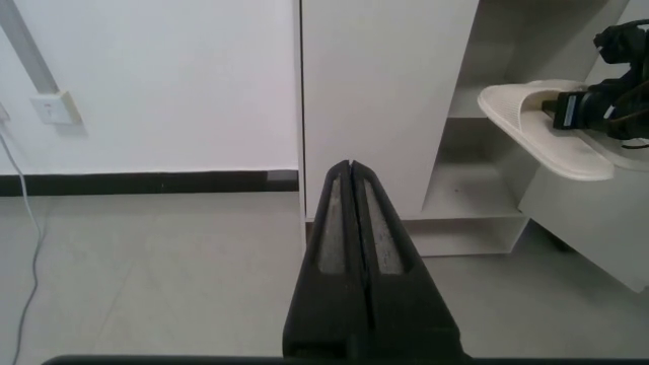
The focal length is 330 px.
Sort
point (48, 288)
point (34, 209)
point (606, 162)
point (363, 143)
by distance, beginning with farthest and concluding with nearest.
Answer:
point (34, 209)
point (48, 288)
point (363, 143)
point (606, 162)

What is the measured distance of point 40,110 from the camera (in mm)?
629

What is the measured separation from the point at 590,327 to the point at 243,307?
616 millimetres

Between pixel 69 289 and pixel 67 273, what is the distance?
0.131 ft

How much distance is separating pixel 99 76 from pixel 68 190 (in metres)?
0.306

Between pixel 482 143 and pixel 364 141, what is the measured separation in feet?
1.267

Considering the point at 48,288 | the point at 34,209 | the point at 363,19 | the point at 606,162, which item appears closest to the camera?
the point at 606,162

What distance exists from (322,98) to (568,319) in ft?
1.932

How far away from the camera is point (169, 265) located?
0.641 m

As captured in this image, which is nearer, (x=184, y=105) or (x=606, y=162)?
(x=606, y=162)

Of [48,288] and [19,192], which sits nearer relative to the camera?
[48,288]

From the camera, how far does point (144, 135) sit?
27.32 inches

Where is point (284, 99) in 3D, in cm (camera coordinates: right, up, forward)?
(-7.6, 17.2, 66.4)

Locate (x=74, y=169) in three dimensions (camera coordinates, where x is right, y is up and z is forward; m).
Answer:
(-0.558, 0.035, 0.734)

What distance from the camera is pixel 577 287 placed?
2.074 feet

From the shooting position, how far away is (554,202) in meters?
0.528

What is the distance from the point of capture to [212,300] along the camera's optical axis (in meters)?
0.590

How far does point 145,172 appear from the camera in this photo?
2.439ft

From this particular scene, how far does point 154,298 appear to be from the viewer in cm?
58.9

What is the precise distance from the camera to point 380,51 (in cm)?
40.0

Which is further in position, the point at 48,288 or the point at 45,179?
the point at 45,179

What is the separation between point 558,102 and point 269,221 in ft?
1.821

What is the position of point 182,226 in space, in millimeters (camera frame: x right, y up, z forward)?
(-303, -89, 708)
